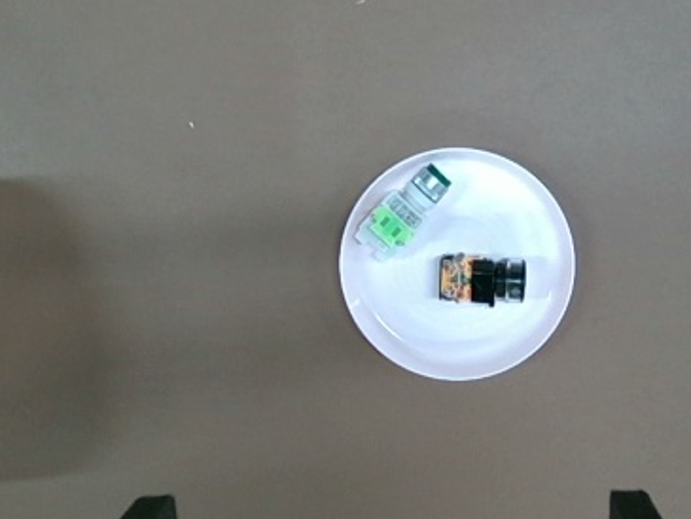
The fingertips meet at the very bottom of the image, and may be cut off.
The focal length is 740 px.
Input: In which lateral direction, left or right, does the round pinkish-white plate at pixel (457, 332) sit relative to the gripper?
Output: Right
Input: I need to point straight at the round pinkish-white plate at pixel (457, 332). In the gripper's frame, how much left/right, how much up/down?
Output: Right by 2.7 cm; down by 6.6 cm
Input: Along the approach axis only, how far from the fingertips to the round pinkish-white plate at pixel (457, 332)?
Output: 43.0 cm
